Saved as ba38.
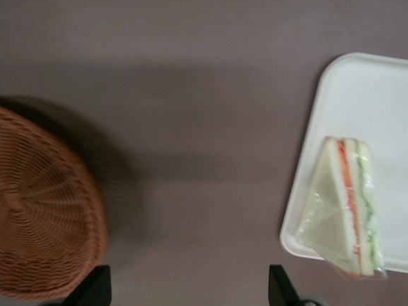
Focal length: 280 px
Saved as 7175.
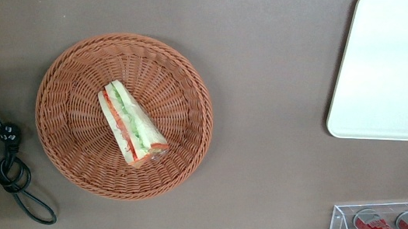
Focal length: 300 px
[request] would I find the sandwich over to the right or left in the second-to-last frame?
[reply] Right
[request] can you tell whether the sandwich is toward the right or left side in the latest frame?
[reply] Left
